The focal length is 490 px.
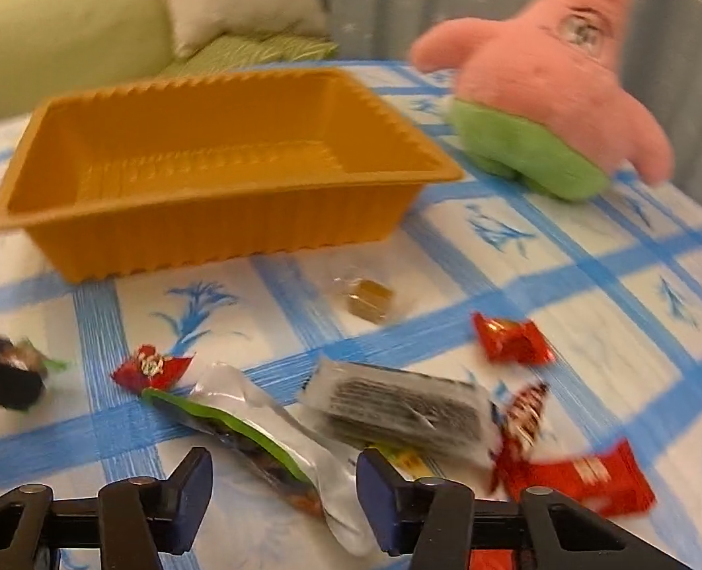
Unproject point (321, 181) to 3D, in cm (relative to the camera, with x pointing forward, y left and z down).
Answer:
(25.6, 1.5, -5.5)

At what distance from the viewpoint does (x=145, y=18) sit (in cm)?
108.5

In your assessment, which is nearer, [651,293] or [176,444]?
[176,444]

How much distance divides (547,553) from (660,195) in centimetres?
57.7

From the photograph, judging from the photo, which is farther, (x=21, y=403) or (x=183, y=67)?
(x=183, y=67)

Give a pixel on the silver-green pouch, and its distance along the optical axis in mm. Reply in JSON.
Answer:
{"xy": [279, 446], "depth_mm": 172}

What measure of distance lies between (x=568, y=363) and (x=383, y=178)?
0.485 ft

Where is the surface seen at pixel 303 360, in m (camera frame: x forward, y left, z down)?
(0.244, 0.023, 0.038)

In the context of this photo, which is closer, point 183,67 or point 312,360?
point 312,360

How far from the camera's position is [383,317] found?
0.274 m

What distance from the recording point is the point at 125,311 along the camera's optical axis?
0.253 meters

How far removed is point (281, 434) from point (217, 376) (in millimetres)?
40

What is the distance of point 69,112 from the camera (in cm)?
34.4

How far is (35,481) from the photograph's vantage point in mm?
167

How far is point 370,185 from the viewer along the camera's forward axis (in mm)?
280

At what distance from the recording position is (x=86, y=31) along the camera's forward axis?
1022mm

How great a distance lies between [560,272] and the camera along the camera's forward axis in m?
0.332

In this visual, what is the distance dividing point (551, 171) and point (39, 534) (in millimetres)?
416
